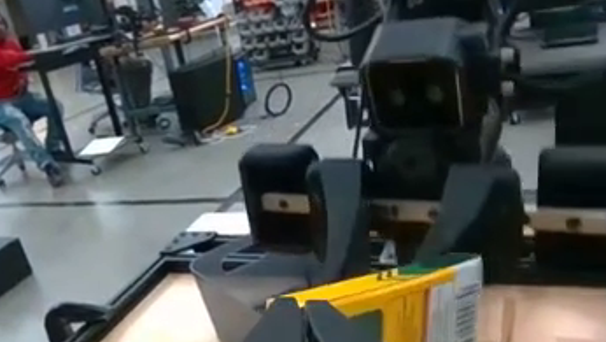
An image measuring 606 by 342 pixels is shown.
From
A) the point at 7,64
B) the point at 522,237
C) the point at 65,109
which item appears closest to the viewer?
the point at 522,237

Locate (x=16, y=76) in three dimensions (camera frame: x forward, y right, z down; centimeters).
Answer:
(388.0, -202.1, -66.9)

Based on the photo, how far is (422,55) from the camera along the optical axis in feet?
0.864

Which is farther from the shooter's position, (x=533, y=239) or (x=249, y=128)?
(x=249, y=128)

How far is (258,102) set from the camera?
16.782 ft

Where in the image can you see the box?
[410,314]

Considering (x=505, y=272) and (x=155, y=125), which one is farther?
(x=155, y=125)

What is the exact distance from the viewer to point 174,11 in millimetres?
5011

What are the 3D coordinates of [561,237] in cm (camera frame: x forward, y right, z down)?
(26.1, 11.4, 3.0)

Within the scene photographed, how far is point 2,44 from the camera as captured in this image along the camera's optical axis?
380.7 cm

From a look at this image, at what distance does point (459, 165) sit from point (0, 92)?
14.050 feet

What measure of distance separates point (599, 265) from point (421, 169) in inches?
3.48

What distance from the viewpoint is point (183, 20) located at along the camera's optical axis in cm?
484.4

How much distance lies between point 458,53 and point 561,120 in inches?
26.16

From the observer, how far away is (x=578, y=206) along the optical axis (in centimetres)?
25.0

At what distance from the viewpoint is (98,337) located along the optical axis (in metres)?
0.591

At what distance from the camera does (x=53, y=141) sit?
412.4cm

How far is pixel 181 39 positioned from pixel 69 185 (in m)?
1.387
